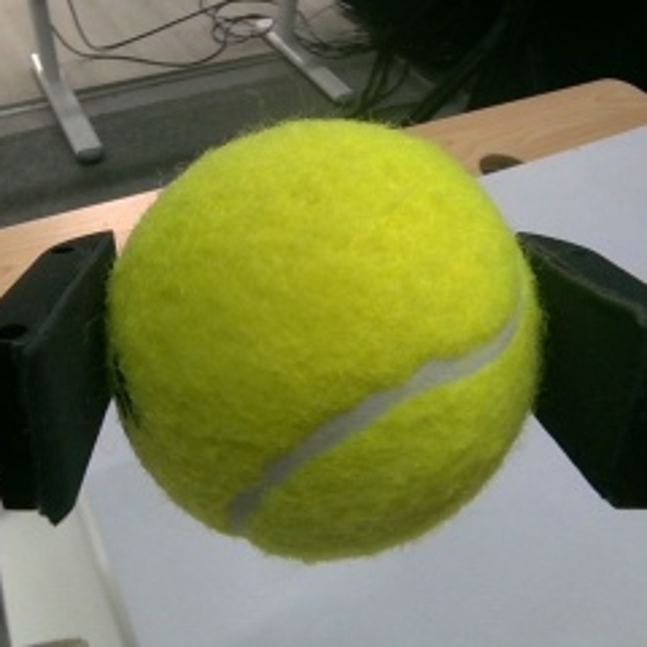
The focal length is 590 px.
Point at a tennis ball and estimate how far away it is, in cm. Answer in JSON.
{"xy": [324, 314], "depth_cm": 5.8}
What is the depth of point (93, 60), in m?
1.871
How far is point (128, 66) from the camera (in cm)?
187.2
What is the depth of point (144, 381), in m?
0.067
